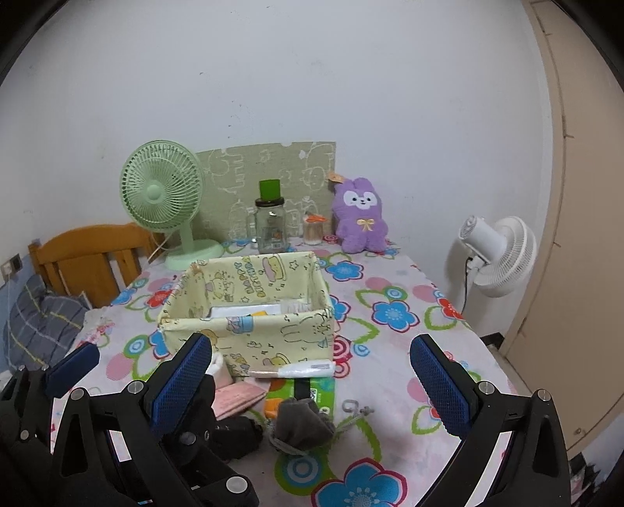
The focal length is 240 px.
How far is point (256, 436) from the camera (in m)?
0.18
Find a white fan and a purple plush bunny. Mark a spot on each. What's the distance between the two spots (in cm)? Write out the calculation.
White fan: at (506, 249), depth ≈ 56.4 cm
Purple plush bunny: at (362, 229), depth ≈ 57.7 cm
Offset in the image plane ≈ 48.2 cm
Depth offset = 57.7 - 56.4 = 1.3 cm
Distance = √(offset in the image plane² + depth offset²) = √(48.2² + 1.3²) = 48.2 cm
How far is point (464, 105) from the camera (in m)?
0.55
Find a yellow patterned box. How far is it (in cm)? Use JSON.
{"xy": [289, 280], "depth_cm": 37.3}
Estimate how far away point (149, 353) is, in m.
0.29
